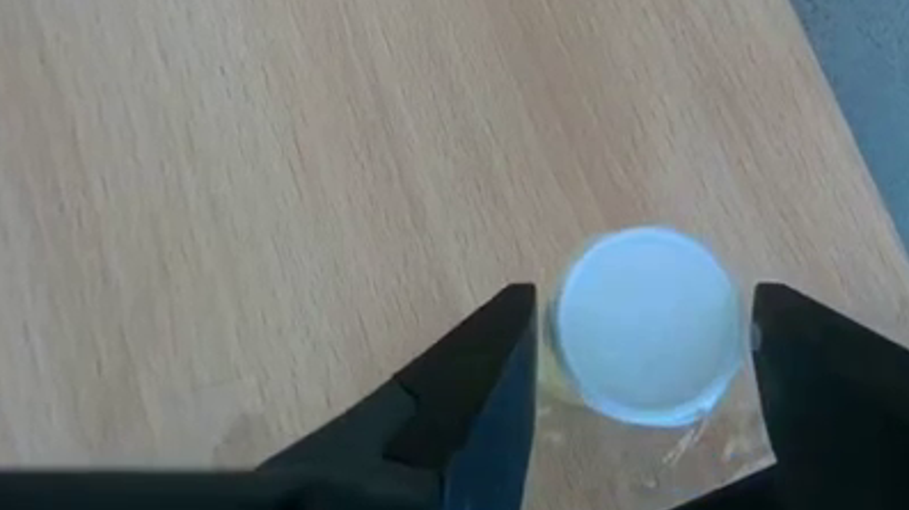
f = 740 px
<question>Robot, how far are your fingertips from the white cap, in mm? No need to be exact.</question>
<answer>9</answer>
